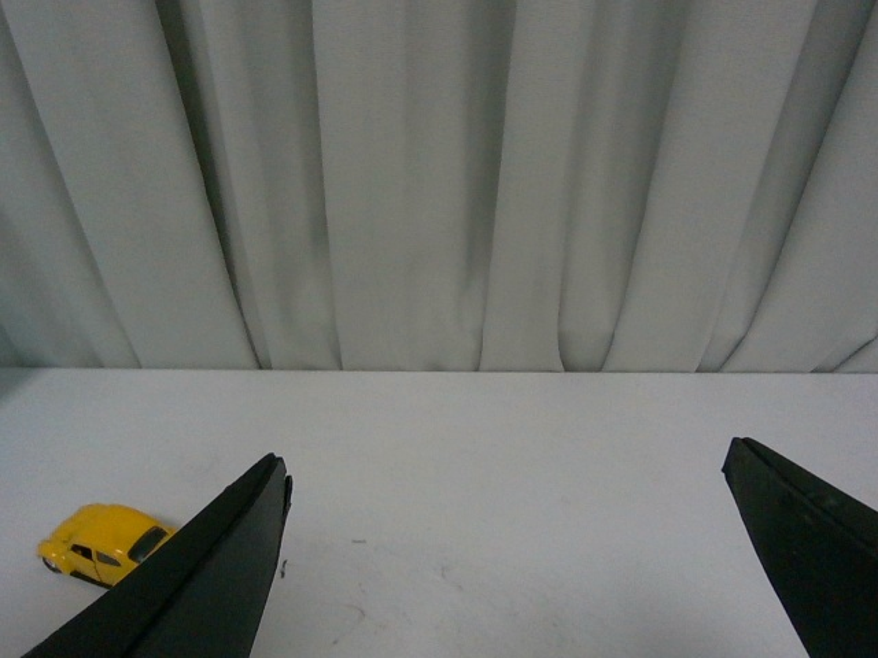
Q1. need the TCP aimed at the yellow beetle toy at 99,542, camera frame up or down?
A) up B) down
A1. B

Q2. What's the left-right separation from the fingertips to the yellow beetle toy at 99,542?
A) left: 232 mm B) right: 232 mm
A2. A

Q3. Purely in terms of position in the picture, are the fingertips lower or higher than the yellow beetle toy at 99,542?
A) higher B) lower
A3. A

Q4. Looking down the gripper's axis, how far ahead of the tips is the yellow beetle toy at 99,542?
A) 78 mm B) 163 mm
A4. B

